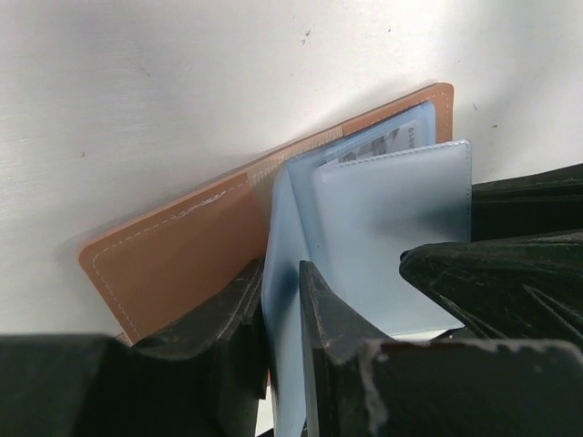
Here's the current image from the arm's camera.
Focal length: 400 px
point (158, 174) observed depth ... 12.4 centimetres.
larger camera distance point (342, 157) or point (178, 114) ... Point (342, 157).
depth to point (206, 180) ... 13.4 centimetres.
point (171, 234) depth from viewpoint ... 13.3 centimetres.
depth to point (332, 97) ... 14.5 centimetres.
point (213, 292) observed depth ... 15.2 centimetres.
